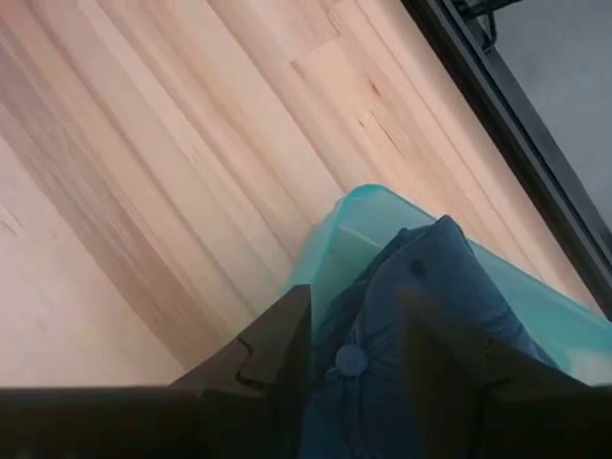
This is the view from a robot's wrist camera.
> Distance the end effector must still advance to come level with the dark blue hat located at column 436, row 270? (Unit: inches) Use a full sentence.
The axial distance from the jaws to the dark blue hat located at column 436, row 270 is 2.8 inches.
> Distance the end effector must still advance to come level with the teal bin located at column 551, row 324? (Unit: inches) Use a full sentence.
The axial distance from the jaws to the teal bin located at column 551, row 324 is 5.6 inches.
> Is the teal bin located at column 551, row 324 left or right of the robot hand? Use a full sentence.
The teal bin located at column 551, row 324 is positioned to the gripper's right.
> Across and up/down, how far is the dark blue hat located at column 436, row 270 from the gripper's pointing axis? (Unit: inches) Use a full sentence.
The sideways and vertical offset from the gripper's axis to the dark blue hat located at column 436, row 270 is 1.7 inches to the right and 1.0 inches down.
